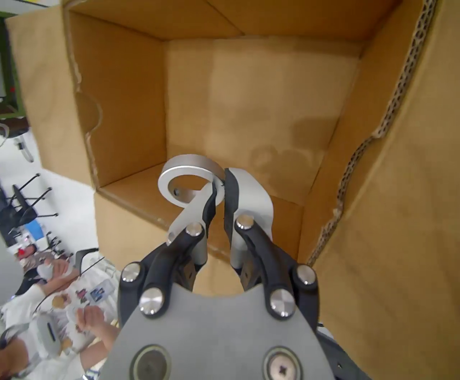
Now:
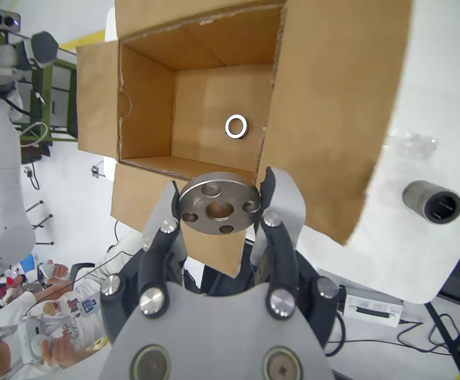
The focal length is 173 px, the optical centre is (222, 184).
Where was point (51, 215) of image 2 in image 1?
[50, 188]
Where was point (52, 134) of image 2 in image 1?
hidden
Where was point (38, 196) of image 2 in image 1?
[33, 169]
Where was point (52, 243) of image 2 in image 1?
[57, 214]
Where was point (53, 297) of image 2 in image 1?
[61, 288]
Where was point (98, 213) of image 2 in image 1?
hidden
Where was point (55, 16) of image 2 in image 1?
out of view
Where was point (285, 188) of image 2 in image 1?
moved
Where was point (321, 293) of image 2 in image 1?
on the gripper
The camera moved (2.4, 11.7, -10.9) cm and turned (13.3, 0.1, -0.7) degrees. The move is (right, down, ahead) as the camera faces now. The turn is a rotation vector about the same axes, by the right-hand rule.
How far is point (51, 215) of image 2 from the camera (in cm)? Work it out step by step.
In image 1: (50, 188)
Lens distortion: too large to triangulate
Depth ≈ 238.3 cm
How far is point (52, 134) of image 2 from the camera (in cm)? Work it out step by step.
In image 1: hidden, so can't triangulate
Depth ≈ 155.8 cm
